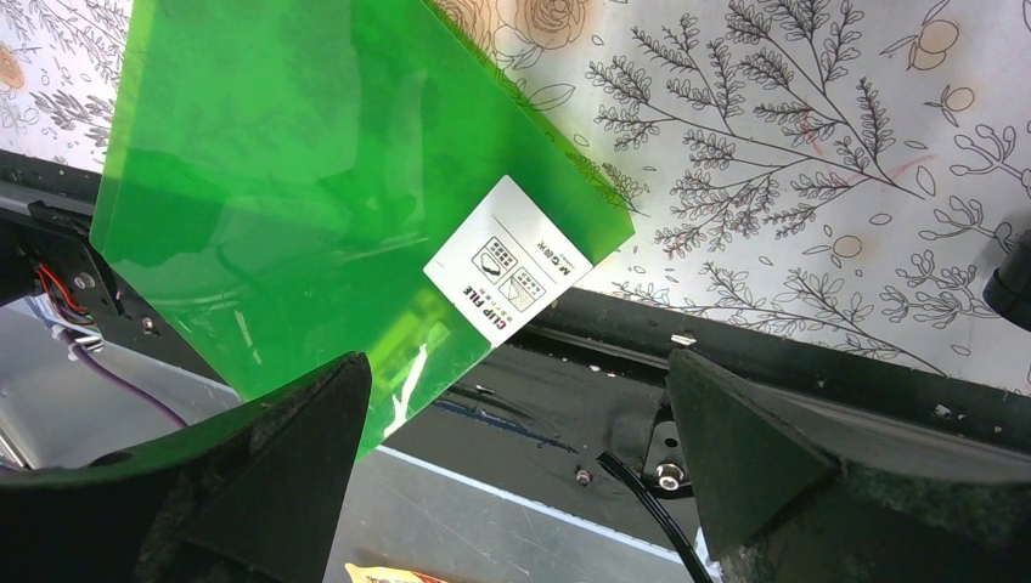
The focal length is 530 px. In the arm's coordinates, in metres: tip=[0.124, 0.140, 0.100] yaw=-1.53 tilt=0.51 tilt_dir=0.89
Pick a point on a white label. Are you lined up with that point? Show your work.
White label: pixel (506, 264)
Where the gripper would land: (596, 246)
Gap right in the picture ≈ -0.041 m
Gap up in the picture ≈ -0.015 m
Picture right, in the arm's axes = (cos(yaw), sin(yaw)) = (cos(-1.53), sin(-1.53)) = (0.041, -0.999)
Picture up, in the arm's axes = (-sin(yaw), cos(yaw)) = (0.999, 0.041)
Move = gap right · picture right + gap up · picture up = -0.041 · (0.041, -0.999) + (-0.015) · (0.999, 0.041) = (-0.017, 0.040) m
Goal = tip + move = (0.124, 0.140) + (-0.017, 0.040) = (0.107, 0.180) m
Distance to move = √((-0.017)² + 0.040²) = 0.043 m
Lined up (within 0.02 m)? 0.043 ≥ 0.02, so no
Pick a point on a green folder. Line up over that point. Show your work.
Green folder: pixel (320, 132)
Where the gripper would land: (596, 246)
Gap right in the picture ≈ -0.144 m
Gap up in the picture ≈ 0.030 m
Picture right, in the arm's axes = (cos(yaw), sin(yaw)) = (cos(-1.53), sin(-1.53)) = (0.041, -0.999)
Picture up, in the arm's axes = (-sin(yaw), cos(yaw)) = (0.999, 0.041)
Move = gap right · picture right + gap up · picture up = -0.144 · (0.041, -0.999) + 0.030 · (0.999, 0.041) = (0.024, 0.145) m
Goal = tip + move = (0.124, 0.140) + (0.024, 0.145) = (0.148, 0.285) m
Distance to move = √(0.024² + 0.145²) = 0.147 m
Lined up before the move (within 0.02 m)? 0.147 ≥ 0.02, so no
